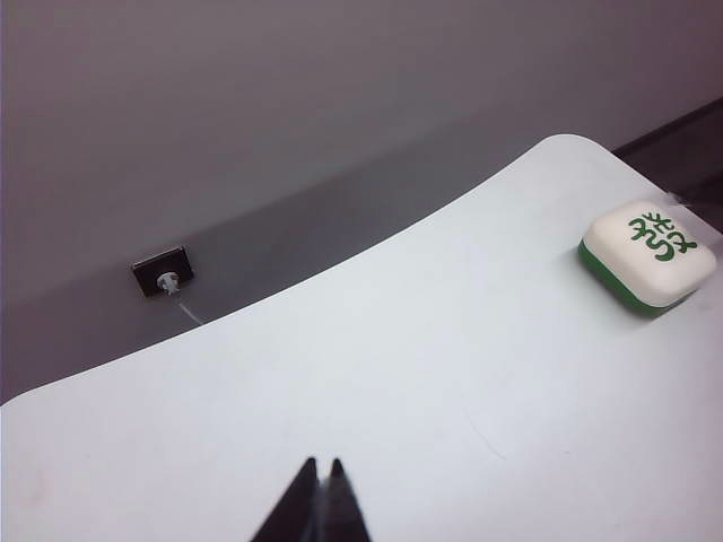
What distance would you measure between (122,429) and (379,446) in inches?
7.91

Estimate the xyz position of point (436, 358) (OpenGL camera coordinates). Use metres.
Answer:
(0.058, -0.077, -0.457)

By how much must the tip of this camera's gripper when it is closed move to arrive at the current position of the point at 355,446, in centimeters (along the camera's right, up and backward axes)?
(-0.3, -10.0, -31.0)

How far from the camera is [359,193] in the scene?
1.01 m

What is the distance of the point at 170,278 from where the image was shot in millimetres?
875

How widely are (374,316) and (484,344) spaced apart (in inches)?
4.07

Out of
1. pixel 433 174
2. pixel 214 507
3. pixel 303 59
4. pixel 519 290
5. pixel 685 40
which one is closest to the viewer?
pixel 214 507

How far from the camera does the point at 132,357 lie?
44.0 centimetres

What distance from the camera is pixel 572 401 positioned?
0.44m

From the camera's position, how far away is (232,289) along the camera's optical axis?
1.00 metres

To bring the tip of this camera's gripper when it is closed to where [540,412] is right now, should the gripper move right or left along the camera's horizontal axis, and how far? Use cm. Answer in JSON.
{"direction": "right", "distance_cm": 15.1}

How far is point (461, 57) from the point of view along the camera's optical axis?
2.906 ft

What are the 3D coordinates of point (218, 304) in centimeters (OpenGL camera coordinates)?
(-29.9, -6.3, -100.8)

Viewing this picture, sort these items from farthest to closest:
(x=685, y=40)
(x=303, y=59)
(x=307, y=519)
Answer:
(x=685, y=40) > (x=303, y=59) > (x=307, y=519)

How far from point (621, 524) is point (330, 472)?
21.9 cm

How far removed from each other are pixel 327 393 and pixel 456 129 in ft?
2.44

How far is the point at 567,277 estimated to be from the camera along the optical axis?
0.52 meters

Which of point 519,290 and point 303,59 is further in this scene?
point 303,59

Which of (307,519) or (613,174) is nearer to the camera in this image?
(307,519)

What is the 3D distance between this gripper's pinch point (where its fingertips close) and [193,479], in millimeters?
335

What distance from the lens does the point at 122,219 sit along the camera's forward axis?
2.421 feet

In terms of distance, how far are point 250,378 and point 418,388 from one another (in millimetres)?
143

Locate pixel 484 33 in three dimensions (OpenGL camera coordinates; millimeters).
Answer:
(191, 405, -873)

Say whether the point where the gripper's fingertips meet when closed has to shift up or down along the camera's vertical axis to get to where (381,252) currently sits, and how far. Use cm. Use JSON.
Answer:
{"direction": "up", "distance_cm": 5.8}

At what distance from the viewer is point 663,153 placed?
1.62 m

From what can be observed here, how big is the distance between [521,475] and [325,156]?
62.8 centimetres

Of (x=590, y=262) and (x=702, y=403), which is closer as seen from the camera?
(x=702, y=403)
